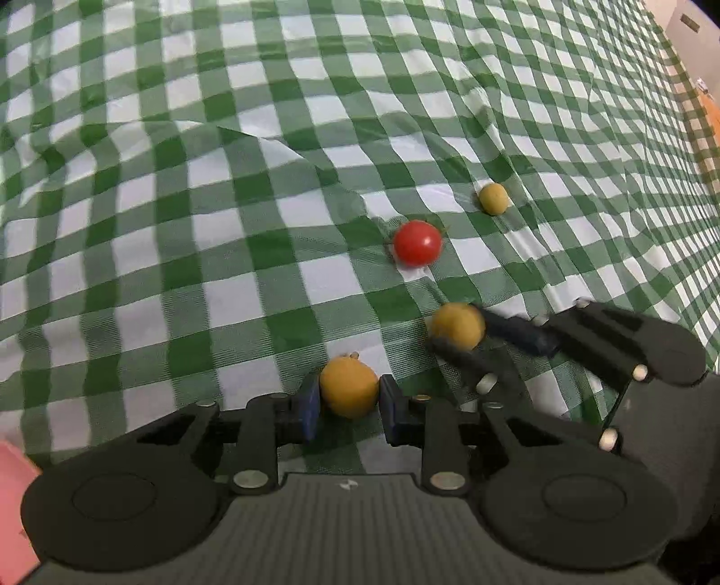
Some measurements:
**How far is the small yellow fruit at (348,382) away from the red cherry tomato at (418,240)?**
about 107 mm

**To grasp the red cherry tomato at (418,240), what opening width is needed?**
about 32 mm

**I'm curious how wide the small yellow fruit at (348,382) is.**
about 28 mm

